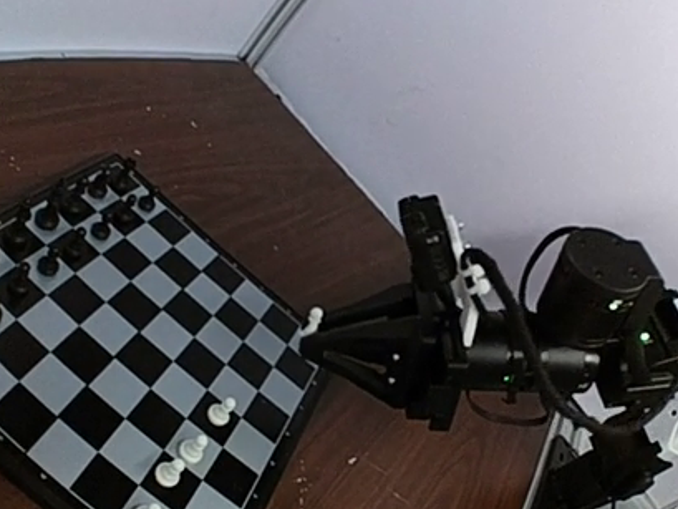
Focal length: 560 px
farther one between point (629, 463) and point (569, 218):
Point (569, 218).
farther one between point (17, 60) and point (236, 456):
Point (17, 60).
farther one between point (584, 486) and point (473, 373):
Point (584, 486).
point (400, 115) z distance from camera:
80.7 centimeters.
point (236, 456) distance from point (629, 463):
40.6 centimeters.
